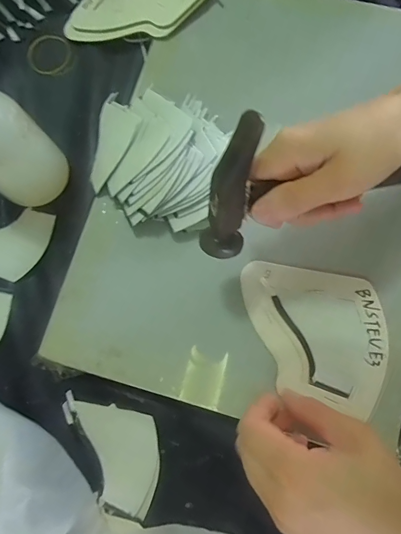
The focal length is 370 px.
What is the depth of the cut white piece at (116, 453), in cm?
29.8
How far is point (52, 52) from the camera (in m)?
0.38
